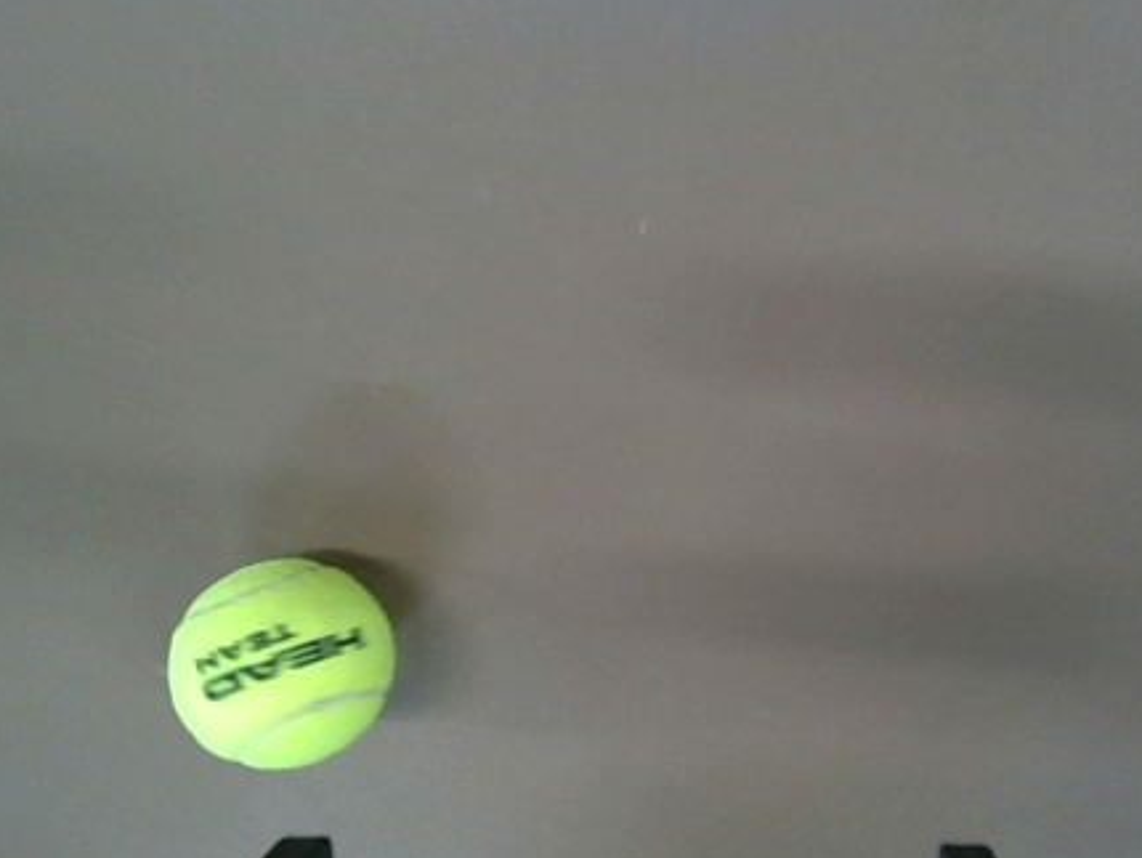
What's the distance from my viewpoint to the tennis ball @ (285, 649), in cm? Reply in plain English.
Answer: From the lens, the tennis ball @ (285, 649) is about 31.4 cm away.
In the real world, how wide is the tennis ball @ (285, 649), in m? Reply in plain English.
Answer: The tennis ball @ (285, 649) has a width of 0.067 m.
